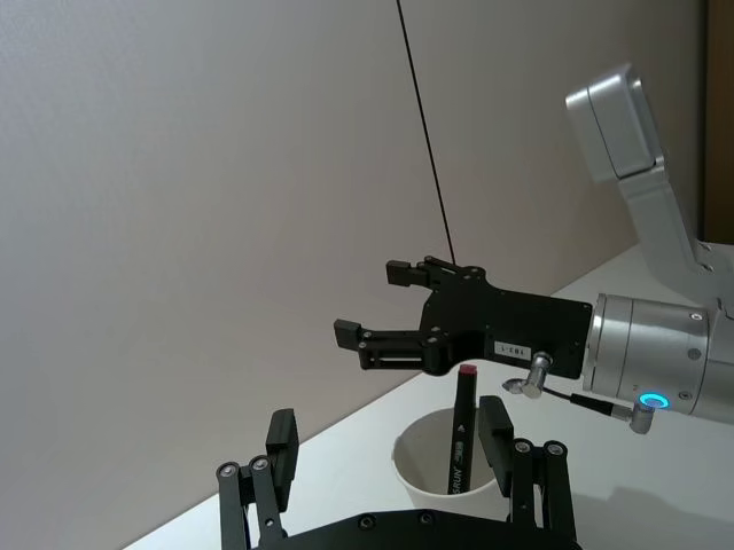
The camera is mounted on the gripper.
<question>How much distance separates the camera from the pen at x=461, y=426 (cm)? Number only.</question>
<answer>32.2</answer>
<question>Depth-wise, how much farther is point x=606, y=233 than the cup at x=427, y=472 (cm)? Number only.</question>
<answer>40.8</answer>
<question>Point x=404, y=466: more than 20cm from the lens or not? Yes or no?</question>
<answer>Yes</answer>
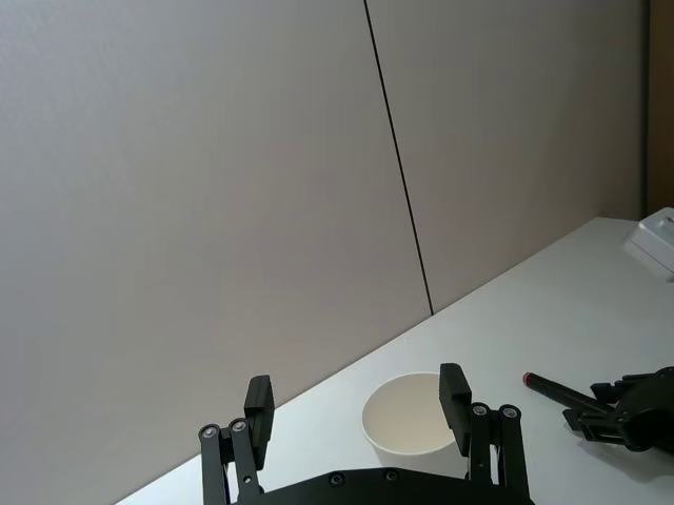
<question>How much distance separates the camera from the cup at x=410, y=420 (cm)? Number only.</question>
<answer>33.9</answer>
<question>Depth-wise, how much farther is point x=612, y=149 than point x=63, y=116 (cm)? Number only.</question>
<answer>43.3</answer>
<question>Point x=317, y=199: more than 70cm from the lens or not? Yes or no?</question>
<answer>No</answer>
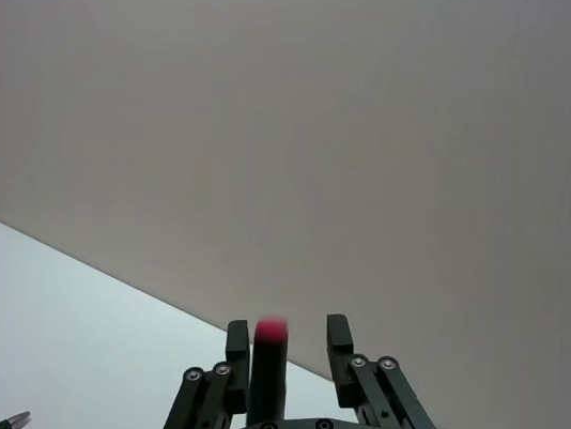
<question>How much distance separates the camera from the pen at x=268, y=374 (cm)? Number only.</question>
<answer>14.5</answer>
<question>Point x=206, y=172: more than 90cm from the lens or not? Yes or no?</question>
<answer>No</answer>
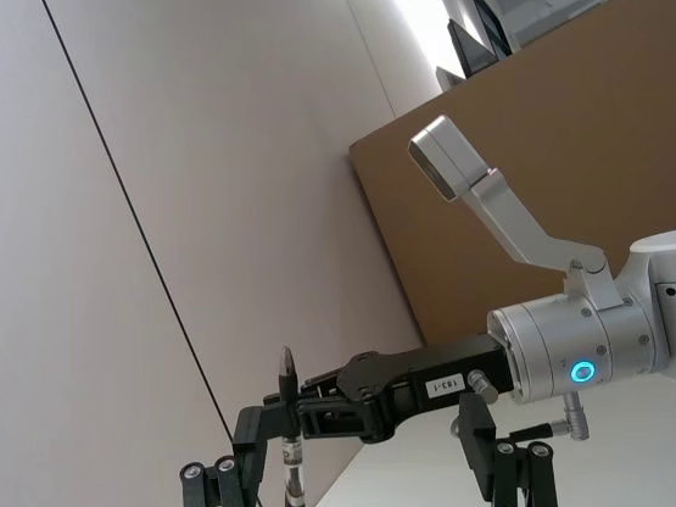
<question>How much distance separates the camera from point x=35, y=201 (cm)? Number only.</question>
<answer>46.8</answer>
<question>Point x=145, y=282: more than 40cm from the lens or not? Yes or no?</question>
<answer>Yes</answer>
